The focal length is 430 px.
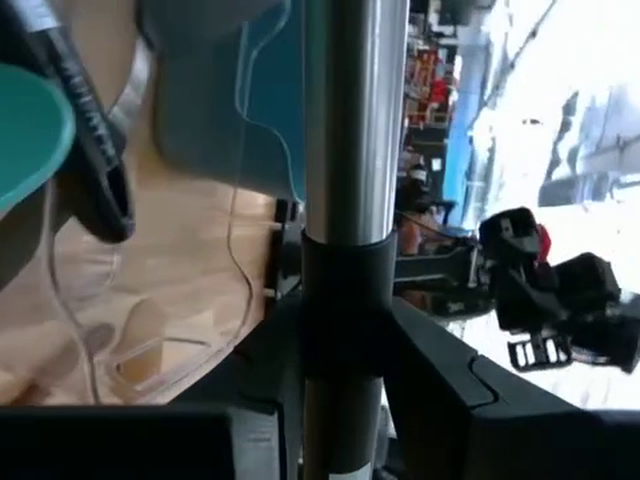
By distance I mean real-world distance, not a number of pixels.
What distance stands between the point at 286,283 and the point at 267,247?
6.5 cm

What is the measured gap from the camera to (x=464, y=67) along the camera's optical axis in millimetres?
4033

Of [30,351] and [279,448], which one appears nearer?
[279,448]

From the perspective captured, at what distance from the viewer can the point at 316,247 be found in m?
0.082

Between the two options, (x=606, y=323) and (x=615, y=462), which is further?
(x=606, y=323)

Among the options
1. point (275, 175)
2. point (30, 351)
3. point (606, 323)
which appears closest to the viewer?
point (30, 351)

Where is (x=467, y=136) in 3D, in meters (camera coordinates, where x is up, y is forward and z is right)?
(0.944, 4.009, 1.340)

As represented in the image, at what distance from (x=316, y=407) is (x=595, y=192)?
388.8 cm

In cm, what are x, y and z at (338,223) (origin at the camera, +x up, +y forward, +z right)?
(0.3, 7.9, 0.3)

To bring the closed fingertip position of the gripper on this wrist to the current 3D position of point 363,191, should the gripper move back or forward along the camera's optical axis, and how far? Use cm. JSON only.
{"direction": "back", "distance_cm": 3.4}

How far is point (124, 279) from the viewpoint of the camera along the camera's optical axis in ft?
1.079

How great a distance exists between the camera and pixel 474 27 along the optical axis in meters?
4.024

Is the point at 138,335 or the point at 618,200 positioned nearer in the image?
the point at 138,335

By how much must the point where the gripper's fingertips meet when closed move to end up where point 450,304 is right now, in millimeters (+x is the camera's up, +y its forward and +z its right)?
(-56, 402, 147)

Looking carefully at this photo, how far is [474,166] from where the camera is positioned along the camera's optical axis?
13.096 ft

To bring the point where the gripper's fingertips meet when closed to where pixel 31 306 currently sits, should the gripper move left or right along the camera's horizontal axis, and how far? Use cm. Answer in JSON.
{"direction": "left", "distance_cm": 17.3}

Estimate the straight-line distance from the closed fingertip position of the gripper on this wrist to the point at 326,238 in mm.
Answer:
36

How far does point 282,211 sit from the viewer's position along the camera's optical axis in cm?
69.2

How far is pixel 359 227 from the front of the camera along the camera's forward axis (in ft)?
0.257

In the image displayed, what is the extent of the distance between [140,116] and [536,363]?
43.5 cm

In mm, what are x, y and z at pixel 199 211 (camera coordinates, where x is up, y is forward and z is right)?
(29, 438, -124)

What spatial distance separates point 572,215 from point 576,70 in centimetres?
118.1

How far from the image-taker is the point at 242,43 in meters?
0.291

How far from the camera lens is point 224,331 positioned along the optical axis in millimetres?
554

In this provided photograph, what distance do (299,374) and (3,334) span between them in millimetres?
226

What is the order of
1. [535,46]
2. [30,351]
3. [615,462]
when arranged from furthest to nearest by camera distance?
[535,46] > [30,351] > [615,462]

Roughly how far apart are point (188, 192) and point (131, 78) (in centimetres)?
20.1
